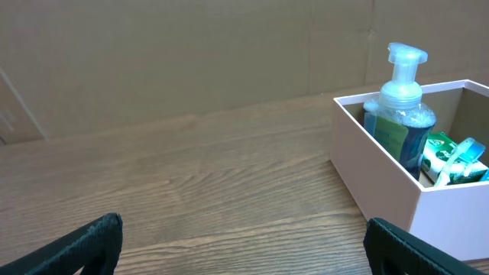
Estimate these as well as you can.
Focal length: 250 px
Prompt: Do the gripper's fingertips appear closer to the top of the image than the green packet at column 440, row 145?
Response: no

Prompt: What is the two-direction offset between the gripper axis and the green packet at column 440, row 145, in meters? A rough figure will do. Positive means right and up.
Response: [0.27, -0.08]

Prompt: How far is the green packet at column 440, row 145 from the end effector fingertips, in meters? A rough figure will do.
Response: 0.36

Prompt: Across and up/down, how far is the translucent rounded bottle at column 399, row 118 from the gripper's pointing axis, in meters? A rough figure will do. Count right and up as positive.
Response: [0.18, -0.03]

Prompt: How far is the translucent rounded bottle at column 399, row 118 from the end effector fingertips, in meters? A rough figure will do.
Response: 0.26

